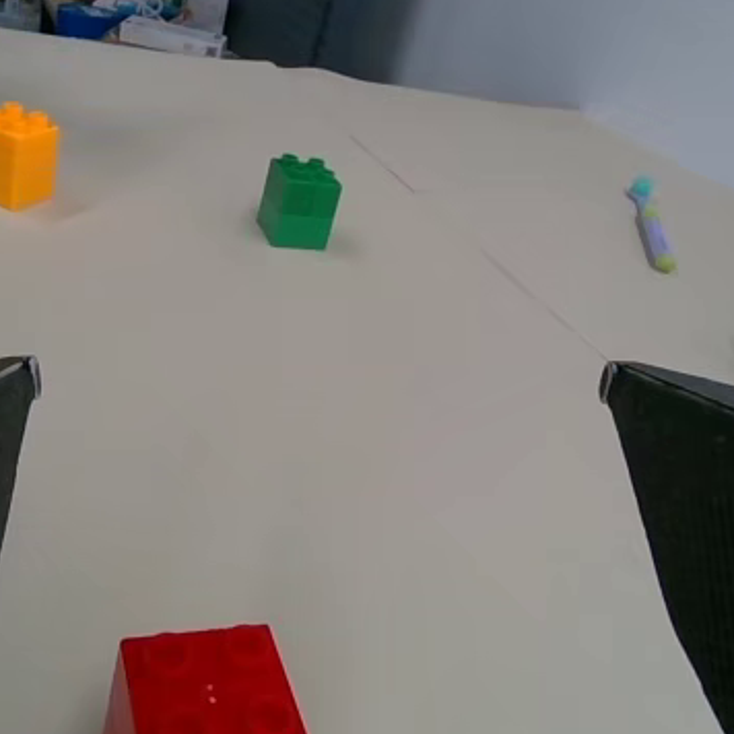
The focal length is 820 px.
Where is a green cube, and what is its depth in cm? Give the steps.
Location: (299, 201)
Endpoints: (288, 248), (310, 158)
Size in pixels = sqrt((310 - 288)**2 + (248 - 158)**2) = 93 px
True size ~ 4.8 cm
Distance from the camera = focal length * true size / size in pixels = 820 * 4.8 / 93 = 42.3 cm
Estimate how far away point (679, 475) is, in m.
0.084
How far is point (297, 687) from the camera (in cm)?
19.3
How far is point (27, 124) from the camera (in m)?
0.376
